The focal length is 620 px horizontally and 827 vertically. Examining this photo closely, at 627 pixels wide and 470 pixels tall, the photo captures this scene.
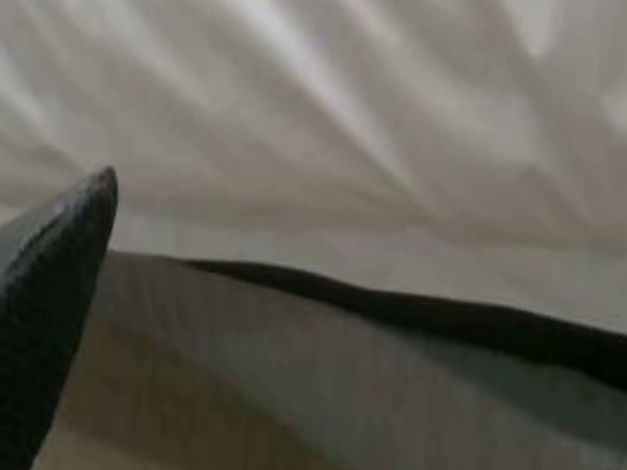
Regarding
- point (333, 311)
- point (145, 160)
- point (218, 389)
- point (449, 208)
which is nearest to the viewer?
point (449, 208)

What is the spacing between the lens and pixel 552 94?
0.281m

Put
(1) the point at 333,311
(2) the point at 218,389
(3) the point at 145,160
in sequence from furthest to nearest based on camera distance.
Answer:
1. (2) the point at 218,389
2. (1) the point at 333,311
3. (3) the point at 145,160

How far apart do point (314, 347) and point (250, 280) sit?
7.0 cm

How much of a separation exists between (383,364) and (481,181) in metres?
0.205

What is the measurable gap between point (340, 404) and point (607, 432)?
0.222m

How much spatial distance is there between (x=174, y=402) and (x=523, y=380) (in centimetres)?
41.3

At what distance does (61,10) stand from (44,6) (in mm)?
12

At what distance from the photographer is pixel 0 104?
1.366 feet

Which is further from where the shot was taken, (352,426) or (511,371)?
(352,426)

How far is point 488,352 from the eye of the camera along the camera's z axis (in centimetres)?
45.0

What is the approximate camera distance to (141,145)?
1.272ft

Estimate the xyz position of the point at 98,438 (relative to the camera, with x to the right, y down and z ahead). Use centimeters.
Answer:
(-23.2, 16.5, 68.7)

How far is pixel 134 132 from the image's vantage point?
15.13 inches

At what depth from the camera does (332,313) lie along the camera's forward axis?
504 mm

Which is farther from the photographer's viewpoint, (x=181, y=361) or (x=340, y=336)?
(x=181, y=361)

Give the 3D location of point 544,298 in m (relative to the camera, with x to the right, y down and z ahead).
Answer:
(0.132, 0.027, 0.351)

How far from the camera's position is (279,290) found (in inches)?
20.80

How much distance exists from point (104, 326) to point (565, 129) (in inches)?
25.46

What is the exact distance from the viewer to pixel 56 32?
369 millimetres

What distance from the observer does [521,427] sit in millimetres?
434

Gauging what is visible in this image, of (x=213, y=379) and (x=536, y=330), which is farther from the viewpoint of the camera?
(x=213, y=379)

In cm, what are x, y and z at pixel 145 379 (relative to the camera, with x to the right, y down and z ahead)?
(-19.5, 12.6, 73.6)
